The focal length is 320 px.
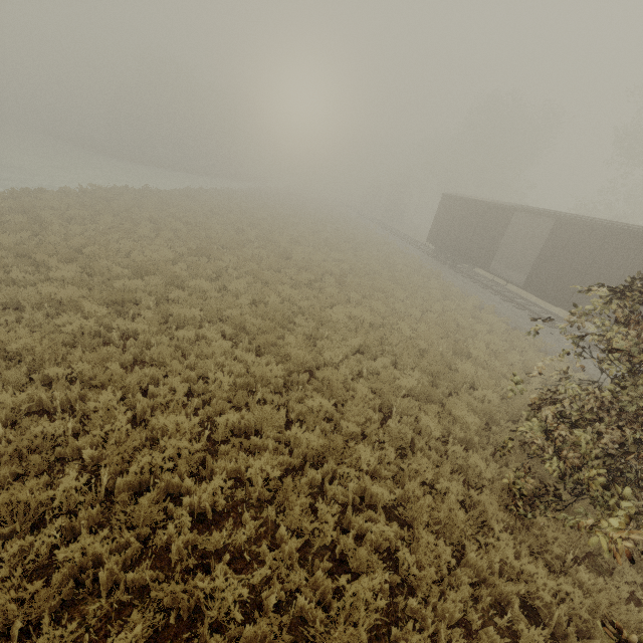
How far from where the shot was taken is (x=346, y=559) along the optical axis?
15.1 feet

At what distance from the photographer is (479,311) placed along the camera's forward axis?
17.0 metres

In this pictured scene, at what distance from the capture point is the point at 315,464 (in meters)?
5.96

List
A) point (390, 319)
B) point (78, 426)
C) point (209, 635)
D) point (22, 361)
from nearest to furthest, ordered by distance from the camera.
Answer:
point (209, 635)
point (78, 426)
point (22, 361)
point (390, 319)

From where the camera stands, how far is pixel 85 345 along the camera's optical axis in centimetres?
730

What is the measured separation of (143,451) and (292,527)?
2.55m

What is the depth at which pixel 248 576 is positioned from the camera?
391 cm

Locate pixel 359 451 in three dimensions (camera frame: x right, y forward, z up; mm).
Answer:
(696, 5938, -2403)

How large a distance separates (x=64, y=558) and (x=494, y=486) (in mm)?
6534

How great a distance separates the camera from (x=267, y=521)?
483 cm

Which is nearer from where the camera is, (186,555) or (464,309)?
(186,555)

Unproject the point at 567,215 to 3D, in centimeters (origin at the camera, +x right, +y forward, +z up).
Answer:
(1120, 1466, 483)

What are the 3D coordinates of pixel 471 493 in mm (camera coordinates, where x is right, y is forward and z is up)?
(2591, 5547, -2973)

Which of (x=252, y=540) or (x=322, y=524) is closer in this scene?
(x=252, y=540)

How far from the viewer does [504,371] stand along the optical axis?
10664mm

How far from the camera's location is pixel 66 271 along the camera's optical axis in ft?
31.0

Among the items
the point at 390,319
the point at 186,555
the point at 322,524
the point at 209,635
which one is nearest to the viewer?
the point at 209,635

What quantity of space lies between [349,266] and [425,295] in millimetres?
4631

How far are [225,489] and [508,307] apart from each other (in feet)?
56.0

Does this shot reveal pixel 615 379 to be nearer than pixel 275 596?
No

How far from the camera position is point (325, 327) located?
34.4 ft

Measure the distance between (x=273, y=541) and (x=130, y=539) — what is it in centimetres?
185
